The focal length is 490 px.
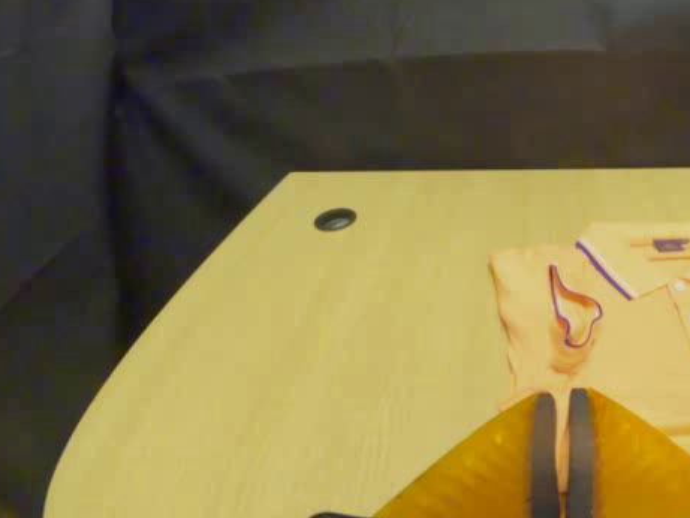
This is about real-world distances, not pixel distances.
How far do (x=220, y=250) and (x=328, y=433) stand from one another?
356mm

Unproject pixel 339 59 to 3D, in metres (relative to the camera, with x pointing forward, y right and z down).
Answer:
(0.726, -0.031, -0.357)

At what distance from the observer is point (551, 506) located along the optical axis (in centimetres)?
8.3

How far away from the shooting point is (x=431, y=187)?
2.238 ft

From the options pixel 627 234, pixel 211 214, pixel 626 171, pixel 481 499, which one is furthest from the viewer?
pixel 211 214

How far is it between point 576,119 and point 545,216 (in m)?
0.199

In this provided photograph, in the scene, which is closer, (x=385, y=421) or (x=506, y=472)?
(x=506, y=472)

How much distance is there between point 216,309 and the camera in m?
0.511

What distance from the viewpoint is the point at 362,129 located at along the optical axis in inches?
30.63

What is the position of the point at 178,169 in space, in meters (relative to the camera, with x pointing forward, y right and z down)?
(1.011, -0.384, -0.195)

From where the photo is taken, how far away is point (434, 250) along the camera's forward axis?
1.794ft

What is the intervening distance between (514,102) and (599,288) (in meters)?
0.371

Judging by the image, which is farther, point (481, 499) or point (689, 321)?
point (689, 321)

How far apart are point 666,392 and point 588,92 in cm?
50.1

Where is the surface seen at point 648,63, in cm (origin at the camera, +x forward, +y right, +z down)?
(50.7, 40.2, -30.9)

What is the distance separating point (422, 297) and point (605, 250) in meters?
0.204

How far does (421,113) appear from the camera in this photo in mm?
714

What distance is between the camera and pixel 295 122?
827 mm

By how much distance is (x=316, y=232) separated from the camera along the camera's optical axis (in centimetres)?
64.3

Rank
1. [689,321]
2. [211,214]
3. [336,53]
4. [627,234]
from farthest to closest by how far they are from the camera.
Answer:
1. [211,214]
2. [336,53]
3. [627,234]
4. [689,321]

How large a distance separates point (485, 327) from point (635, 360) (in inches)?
5.43

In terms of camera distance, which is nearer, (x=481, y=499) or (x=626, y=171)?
(x=481, y=499)

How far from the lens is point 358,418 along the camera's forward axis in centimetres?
35.7
